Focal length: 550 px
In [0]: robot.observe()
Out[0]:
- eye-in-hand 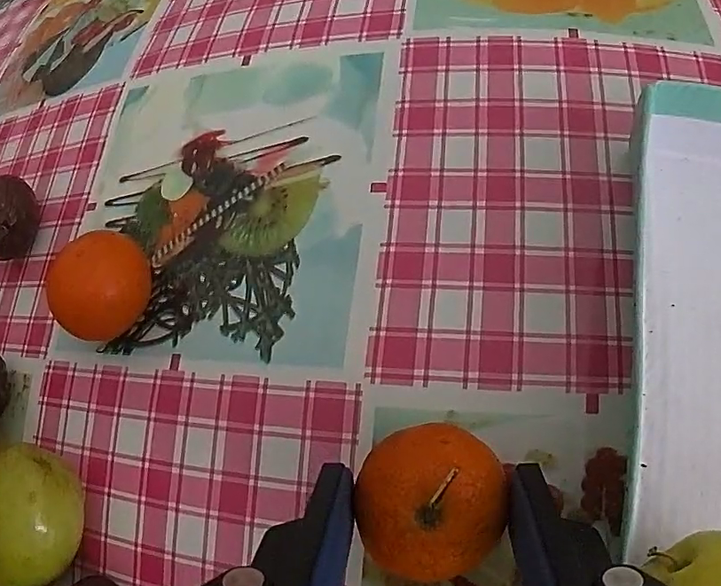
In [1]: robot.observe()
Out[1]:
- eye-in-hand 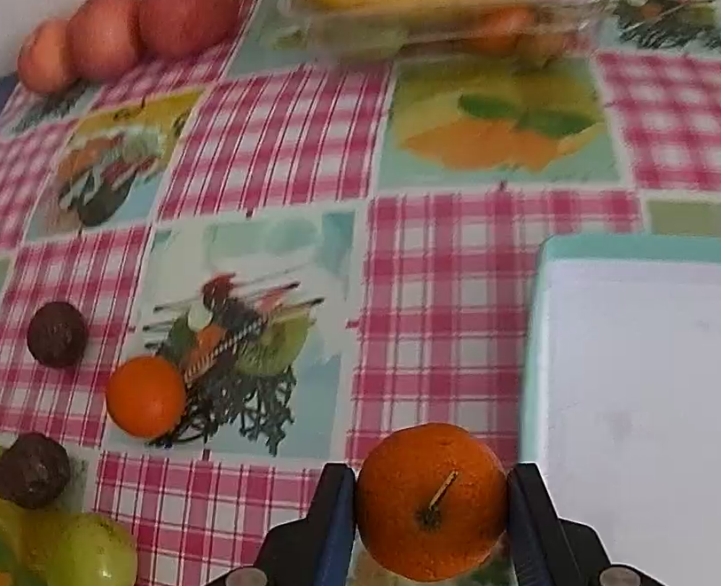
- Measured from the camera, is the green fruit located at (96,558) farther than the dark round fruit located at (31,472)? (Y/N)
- N
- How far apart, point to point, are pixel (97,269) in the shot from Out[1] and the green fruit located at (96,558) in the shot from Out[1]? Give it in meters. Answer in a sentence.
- From pixel (97,269) in the shot from Out[1] to the green fruit located at (96,558) in the shot from Out[1] it is 0.168 meters.
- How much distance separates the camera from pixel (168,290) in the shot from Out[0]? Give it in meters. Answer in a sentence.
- Looking through the camera, pixel (168,290) in the shot from Out[0] is about 0.177 meters away.
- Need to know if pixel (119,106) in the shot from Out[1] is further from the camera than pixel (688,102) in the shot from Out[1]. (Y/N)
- Y
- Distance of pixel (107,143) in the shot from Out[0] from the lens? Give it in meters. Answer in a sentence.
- The range from the camera to pixel (107,143) in the shot from Out[0] is 0.211 meters.
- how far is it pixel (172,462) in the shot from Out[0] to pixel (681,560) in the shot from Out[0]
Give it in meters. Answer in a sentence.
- The distance of pixel (172,462) in the shot from Out[0] from pixel (681,560) in the shot from Out[0] is about 0.140 meters.
